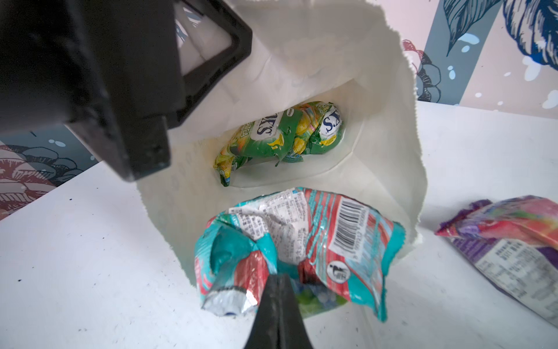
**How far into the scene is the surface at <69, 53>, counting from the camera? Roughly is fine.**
0.05 metres

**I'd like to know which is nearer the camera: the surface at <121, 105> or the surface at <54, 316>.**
The surface at <121, 105>

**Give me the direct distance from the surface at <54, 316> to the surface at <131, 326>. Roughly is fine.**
0.10 metres

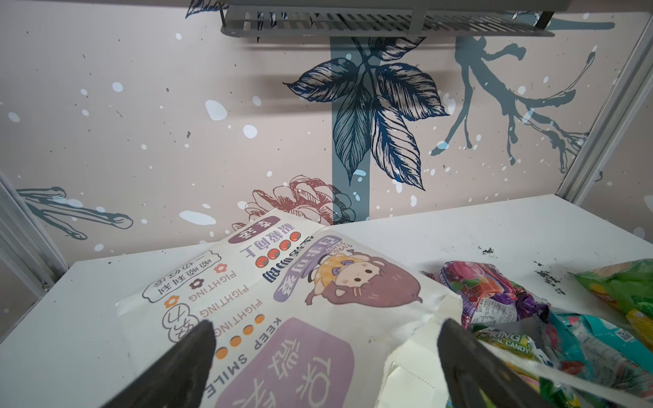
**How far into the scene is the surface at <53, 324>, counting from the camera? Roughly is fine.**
0.33 metres

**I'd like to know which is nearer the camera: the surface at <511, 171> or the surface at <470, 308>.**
The surface at <470, 308>

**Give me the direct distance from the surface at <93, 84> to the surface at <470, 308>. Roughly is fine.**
0.59 metres

